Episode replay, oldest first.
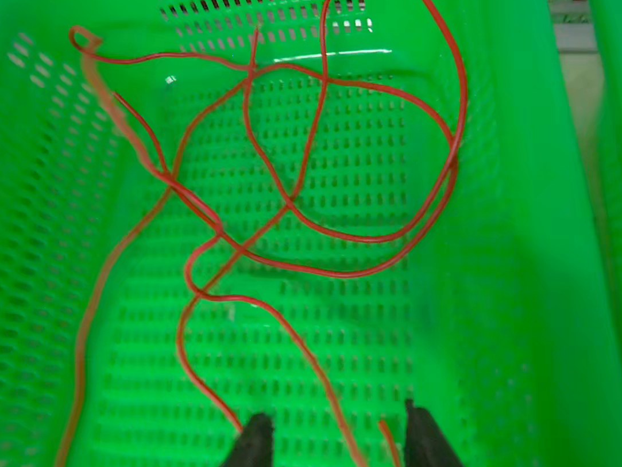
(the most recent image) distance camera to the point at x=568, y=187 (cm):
10
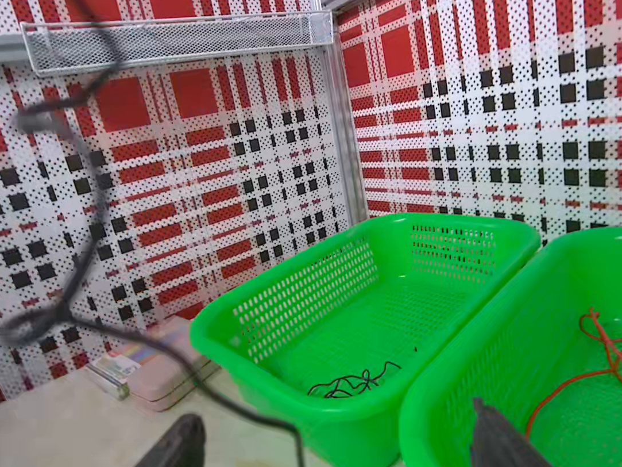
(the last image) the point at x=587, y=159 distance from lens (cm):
46
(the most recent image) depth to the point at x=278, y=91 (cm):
76
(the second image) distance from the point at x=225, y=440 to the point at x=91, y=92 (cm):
51
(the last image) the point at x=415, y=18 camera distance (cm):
60
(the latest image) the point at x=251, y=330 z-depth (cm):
47
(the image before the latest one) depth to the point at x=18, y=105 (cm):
21
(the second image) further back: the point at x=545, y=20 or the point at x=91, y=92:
point at x=91, y=92
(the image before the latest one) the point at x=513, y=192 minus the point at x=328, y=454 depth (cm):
-7
